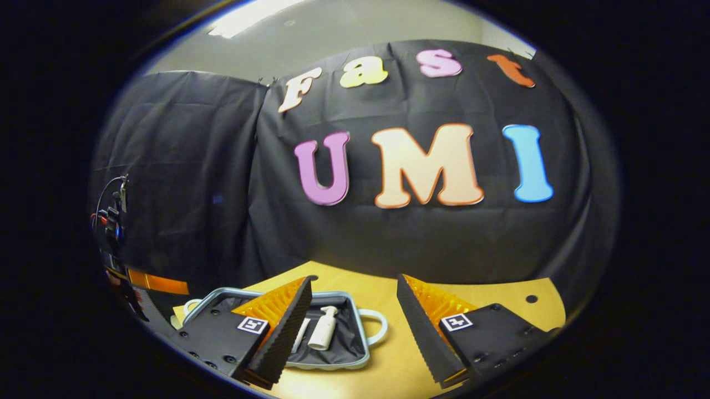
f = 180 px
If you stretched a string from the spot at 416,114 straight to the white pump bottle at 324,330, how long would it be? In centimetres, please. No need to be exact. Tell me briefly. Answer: Roughly 84 centimeters in a straight line.
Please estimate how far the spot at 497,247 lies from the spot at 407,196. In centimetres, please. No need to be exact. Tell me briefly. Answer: Looks like 39 centimeters.
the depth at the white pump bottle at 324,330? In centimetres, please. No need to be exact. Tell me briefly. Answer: Maybe 33 centimeters.
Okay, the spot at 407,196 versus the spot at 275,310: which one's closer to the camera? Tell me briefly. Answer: It looks like the spot at 275,310 is nearer.
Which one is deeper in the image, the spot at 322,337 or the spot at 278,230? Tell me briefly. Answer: The spot at 278,230, I'd say.
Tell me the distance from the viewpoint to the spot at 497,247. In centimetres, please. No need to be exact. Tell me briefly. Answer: The depth is 44 centimeters.
